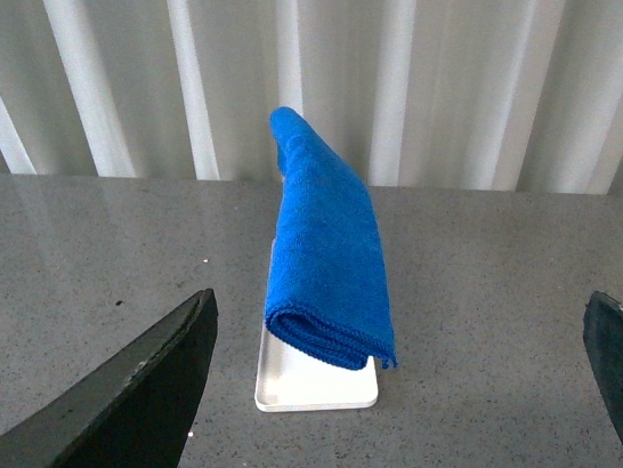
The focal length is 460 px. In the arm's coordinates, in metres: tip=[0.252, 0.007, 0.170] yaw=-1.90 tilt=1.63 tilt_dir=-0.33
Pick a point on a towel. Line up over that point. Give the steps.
Towel: at (329, 242)
Going straight down, the gripper lands: below the image
Error right in the image ≈ -0.022 m
Error up in the image ≈ 0.197 m
Image right, in the arm's axes = (cos(yaw), sin(yaw)) = (cos(-1.90), sin(-1.90)) = (-0.323, -0.946)
Image up, in the arm's axes = (-sin(yaw), cos(yaw)) = (0.946, -0.323)
Move = error right · image right + error up · image up = -0.022 · (-0.323, -0.946) + 0.197 · (0.946, -0.323) = (0.193, -0.043) m
Goal = tip + move = (0.252, 0.007) + (0.193, -0.043) = (0.445, -0.036) m
Distance to move = √(0.193² + (-0.043)²) = 0.198 m
Lined up already (within 0.02 m)? 0.198 ≥ 0.02, so no
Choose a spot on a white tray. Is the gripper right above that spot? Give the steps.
White tray: at (321, 393)
Going straight down, the gripper lands: below the image
Error right in the image ≈ -0.029 m
Error up in the image ≈ 0.203 m
Image right, in the arm's axes = (cos(yaw), sin(yaw)) = (cos(-1.90), sin(-1.90)) = (-0.323, -0.946)
Image up, in the arm's axes = (-sin(yaw), cos(yaw)) = (0.946, -0.323)
Move = error right · image right + error up · image up = -0.029 · (-0.323, -0.946) + 0.203 · (0.946, -0.323) = (0.201, -0.038) m
Goal = tip + move = (0.252, 0.007) + (0.201, -0.038) = (0.453, -0.031) m
Distance to move = √(0.201² + (-0.038)²) = 0.205 m
Lined up (within 0.02 m)? 0.205 ≥ 0.02, so no
